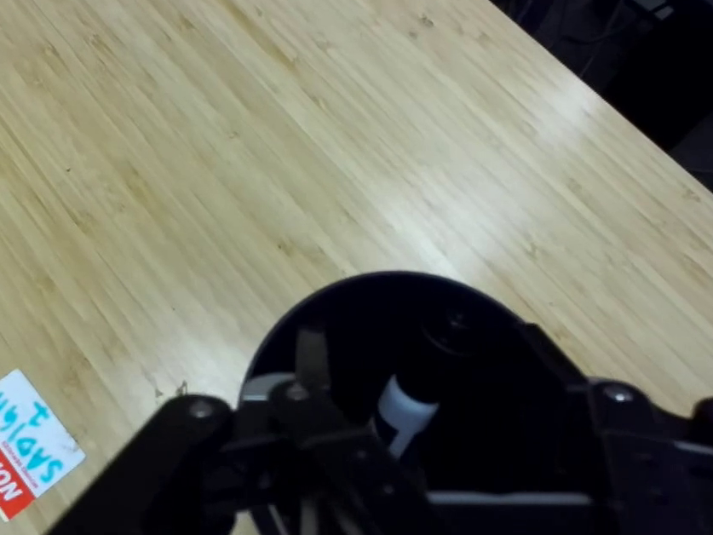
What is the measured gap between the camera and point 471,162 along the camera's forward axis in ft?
1.12

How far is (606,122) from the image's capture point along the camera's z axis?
14.46 inches

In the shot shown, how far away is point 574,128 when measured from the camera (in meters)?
0.36

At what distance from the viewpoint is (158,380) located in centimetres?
26.8

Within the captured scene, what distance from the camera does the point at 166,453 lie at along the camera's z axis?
99mm

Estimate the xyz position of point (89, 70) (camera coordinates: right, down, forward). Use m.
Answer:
(-0.144, -0.107, 0.330)

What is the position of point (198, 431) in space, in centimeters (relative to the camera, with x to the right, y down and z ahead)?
(-2.7, 2.8, 10.6)

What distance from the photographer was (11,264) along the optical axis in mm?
279

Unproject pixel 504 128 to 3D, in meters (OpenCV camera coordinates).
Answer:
(0.081, -0.077, 0.355)

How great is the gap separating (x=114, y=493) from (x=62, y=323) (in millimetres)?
206

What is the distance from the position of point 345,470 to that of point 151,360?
0.20 meters

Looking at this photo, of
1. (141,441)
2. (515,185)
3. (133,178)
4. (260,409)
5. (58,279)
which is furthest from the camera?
(515,185)

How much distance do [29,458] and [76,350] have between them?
0.05 metres

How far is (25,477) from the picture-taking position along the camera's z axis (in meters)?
0.24

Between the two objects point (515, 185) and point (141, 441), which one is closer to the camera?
point (141, 441)

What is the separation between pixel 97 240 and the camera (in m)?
0.29

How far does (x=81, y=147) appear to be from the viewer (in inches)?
12.21

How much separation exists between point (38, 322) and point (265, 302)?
102mm

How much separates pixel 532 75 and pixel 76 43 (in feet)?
0.85

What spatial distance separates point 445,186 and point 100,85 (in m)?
0.19

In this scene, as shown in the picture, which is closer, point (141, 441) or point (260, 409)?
point (141, 441)

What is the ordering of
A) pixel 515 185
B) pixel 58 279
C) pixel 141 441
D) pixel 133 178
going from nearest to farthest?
pixel 141 441 < pixel 58 279 < pixel 133 178 < pixel 515 185

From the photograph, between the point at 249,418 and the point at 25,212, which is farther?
the point at 25,212
